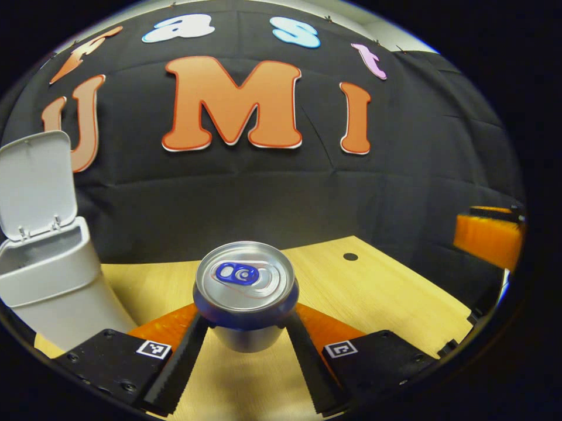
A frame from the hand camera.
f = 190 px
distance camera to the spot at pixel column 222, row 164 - 44 cm
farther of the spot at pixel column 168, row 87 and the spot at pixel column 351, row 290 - the spot at pixel column 351, row 290
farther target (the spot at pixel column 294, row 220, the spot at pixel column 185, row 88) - the spot at pixel column 294, row 220
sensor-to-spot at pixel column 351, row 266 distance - 57 cm
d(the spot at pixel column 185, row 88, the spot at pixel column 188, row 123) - 11 cm
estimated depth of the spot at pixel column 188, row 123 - 36 cm
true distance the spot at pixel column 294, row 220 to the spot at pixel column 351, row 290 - 30 cm
